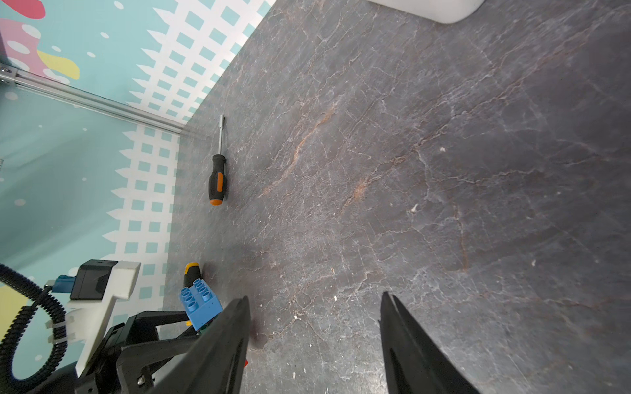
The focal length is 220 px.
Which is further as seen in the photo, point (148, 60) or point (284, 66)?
point (148, 60)

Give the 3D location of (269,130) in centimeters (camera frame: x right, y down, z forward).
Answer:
(-6.7, -9.1, 35.9)

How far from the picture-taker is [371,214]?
207mm

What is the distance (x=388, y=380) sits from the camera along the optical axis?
0.284ft

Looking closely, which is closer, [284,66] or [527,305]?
[527,305]

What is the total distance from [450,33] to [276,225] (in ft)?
0.87

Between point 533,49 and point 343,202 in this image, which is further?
point 343,202

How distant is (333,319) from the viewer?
0.22m

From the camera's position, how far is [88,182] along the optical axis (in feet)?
2.03

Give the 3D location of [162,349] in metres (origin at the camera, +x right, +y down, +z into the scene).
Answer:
(-0.148, 0.149, 0.221)

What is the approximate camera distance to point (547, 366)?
0.392 feet

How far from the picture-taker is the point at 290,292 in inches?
10.53

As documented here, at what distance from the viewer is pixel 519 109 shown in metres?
0.14

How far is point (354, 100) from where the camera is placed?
24.4 cm

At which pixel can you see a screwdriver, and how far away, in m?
(217, 184), 0.422 m

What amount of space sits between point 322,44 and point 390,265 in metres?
0.27

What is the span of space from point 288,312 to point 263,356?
0.247 ft

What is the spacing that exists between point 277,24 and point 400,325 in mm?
463
